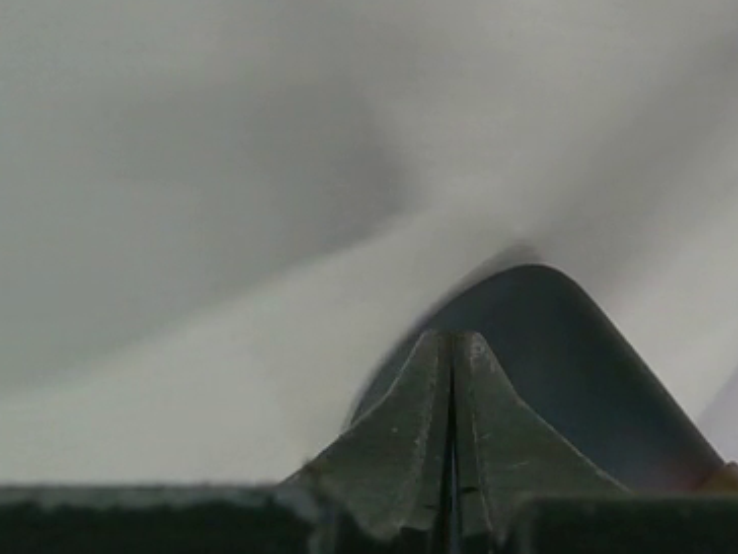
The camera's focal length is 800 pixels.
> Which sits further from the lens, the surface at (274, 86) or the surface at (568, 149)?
The surface at (568, 149).
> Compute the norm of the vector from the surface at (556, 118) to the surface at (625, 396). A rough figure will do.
0.07 metres.
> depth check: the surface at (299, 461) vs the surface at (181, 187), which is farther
The surface at (299, 461).
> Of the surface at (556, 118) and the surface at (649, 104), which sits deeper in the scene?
The surface at (649, 104).
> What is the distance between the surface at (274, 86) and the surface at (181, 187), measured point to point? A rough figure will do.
0.02 metres.
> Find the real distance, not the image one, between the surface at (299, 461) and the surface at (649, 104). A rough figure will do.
0.14 metres.
